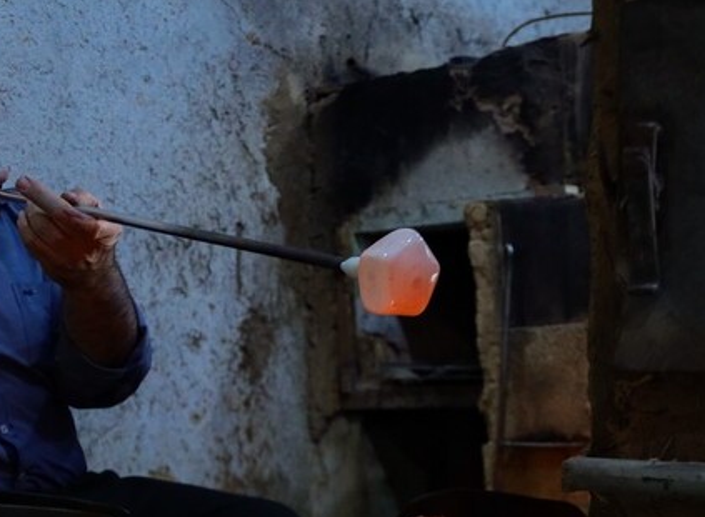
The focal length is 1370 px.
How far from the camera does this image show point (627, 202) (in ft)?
5.51

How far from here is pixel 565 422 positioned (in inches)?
137

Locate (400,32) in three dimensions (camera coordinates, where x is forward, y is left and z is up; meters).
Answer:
(4.76, -0.16, 0.76)

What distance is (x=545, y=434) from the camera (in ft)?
11.5

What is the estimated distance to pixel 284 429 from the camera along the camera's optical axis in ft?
13.6

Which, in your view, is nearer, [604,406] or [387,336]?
[604,406]

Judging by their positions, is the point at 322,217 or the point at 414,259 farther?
the point at 322,217

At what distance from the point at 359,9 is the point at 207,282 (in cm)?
118

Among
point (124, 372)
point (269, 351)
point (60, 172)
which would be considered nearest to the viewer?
point (124, 372)

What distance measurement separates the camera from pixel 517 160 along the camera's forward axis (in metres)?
3.91

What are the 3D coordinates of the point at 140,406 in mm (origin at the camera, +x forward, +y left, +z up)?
(3611, 565, -393)

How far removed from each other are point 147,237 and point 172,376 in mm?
388

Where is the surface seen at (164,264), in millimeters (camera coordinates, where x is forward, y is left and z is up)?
(3736, 517, -15)

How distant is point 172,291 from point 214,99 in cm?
58

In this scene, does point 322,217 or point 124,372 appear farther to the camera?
point 322,217

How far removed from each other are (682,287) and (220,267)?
95.1 inches

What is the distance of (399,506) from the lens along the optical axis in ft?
14.5

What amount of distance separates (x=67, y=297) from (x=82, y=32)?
103 cm

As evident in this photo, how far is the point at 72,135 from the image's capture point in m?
3.45

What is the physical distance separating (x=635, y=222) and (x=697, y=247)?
0.25ft

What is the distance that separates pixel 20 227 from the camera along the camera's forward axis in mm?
2556

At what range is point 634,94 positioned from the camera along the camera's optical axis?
5.59 ft

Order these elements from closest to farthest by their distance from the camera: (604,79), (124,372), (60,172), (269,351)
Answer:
1. (604,79)
2. (124,372)
3. (60,172)
4. (269,351)
